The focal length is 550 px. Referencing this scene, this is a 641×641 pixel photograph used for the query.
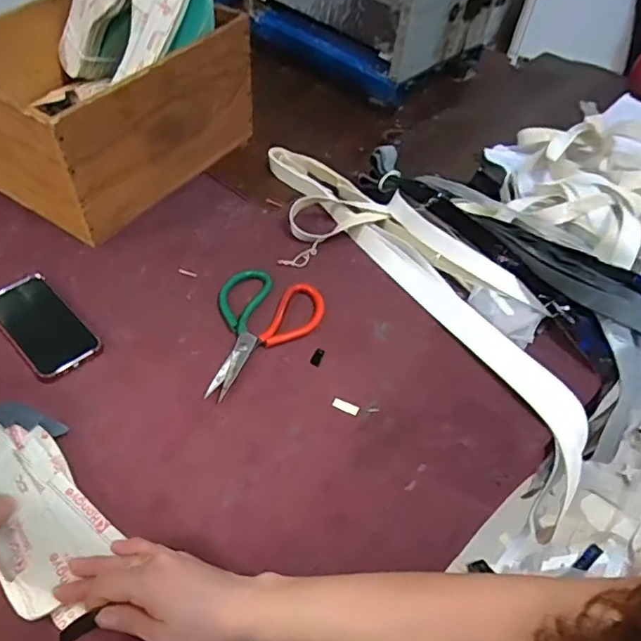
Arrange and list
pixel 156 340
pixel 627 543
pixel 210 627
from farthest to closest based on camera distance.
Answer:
1. pixel 627 543
2. pixel 156 340
3. pixel 210 627

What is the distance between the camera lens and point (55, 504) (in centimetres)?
44.4

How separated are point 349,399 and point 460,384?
12.1cm

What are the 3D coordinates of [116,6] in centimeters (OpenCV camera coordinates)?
(-25.5, -38.7, 70.6)

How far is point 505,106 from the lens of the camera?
108.6cm

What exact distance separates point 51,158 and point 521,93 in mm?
844

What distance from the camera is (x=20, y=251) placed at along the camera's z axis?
0.67 metres

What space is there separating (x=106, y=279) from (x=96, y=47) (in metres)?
0.35

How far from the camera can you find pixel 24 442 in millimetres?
477

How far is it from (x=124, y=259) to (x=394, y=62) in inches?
20.27

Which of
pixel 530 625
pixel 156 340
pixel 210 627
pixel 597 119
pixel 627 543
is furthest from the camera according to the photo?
pixel 627 543

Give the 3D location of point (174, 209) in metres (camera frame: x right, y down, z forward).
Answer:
(-0.199, -0.150, 0.749)

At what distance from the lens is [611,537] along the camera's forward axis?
1206 millimetres

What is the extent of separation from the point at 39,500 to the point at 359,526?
0.938 ft

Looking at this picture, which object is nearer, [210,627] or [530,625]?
[530,625]

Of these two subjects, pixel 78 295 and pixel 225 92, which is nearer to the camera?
pixel 78 295

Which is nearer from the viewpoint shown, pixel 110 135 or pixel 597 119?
pixel 110 135

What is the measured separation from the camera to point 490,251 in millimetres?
691

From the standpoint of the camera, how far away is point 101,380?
56.1 centimetres

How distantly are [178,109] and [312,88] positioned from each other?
0.26 meters

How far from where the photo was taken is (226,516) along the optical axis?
474mm

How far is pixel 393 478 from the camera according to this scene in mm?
523

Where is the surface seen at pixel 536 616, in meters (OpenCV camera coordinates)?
(0.128, 0.175, 0.316)
